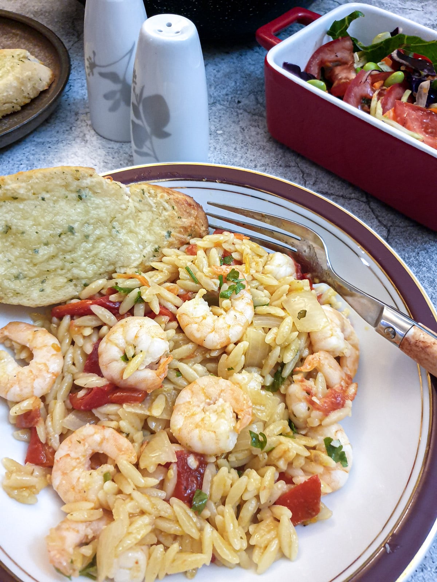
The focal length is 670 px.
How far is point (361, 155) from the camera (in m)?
0.439
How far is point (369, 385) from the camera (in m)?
0.345
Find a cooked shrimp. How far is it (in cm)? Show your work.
Location: (80, 461)
Edge pixels: (58, 494), (116, 430)
Apparent span = sqrt((116 - 58)^2 + (494 - 430)^2) = 86 px
Physical span: about 3.9 cm
Depth = focal length * physical span / apparent span = 670 * 3.9 / 86 = 30.4 cm
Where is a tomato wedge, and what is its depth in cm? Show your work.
Location: (334, 64)
Edge pixels: (334, 40), (335, 96)
Apparent span = sqrt((335 - 334)^2 + (96 - 40)^2) = 56 px
Physical span: about 4.1 cm
Depth = focal length * physical span / apparent span = 670 * 4.1 / 56 = 49.1 cm
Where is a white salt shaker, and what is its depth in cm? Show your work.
Location: (169, 93)
Edge pixels: (168, 14), (170, 160)
Apparent span = sqrt((170 - 168)^2 + (160 - 14)^2) = 146 px
Physical span: about 9.0 cm
Depth = focal length * physical span / apparent span = 670 * 9.0 / 146 = 41.3 cm
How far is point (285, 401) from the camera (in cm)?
34.5
